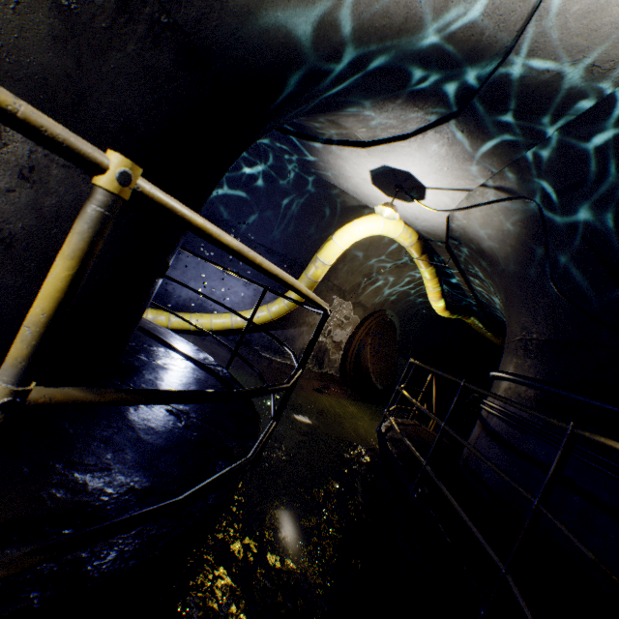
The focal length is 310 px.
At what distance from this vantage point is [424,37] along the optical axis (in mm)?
2506

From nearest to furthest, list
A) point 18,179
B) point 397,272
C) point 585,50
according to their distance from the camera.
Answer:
point 18,179
point 585,50
point 397,272

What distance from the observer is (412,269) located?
352 inches

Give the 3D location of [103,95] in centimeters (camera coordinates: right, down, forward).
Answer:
(-108, -112, 162)

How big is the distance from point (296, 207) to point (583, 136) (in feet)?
17.3

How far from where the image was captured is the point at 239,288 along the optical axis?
25.9ft

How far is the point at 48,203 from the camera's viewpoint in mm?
1630

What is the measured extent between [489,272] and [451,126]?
333 cm

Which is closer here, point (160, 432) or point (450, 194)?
point (160, 432)

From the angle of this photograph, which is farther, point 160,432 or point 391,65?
point 391,65

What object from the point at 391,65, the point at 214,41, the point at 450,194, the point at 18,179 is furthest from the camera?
the point at 450,194

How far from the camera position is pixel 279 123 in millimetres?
3078

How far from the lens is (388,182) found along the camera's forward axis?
5.22 meters

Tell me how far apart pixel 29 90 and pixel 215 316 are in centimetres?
612

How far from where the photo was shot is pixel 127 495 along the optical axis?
1452mm

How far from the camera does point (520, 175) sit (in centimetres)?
377

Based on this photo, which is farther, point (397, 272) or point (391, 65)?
point (397, 272)

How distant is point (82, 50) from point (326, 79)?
190 centimetres

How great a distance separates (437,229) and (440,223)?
11.3 inches

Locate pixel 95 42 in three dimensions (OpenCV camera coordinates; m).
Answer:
(-1.04, -1.30, 1.51)

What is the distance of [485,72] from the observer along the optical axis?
2828 millimetres

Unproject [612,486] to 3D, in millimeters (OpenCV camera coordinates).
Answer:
(2746, 1598, 2803)

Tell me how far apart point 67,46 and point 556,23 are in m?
3.07
